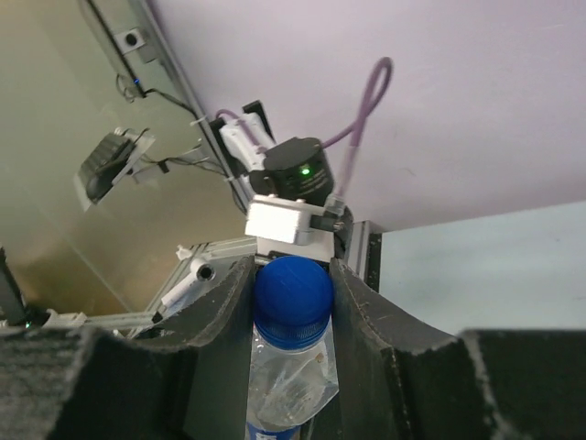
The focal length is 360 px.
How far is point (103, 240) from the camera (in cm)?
141.5
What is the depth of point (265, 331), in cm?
13.3
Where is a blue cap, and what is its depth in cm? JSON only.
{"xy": [294, 289], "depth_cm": 13.3}
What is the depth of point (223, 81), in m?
0.790
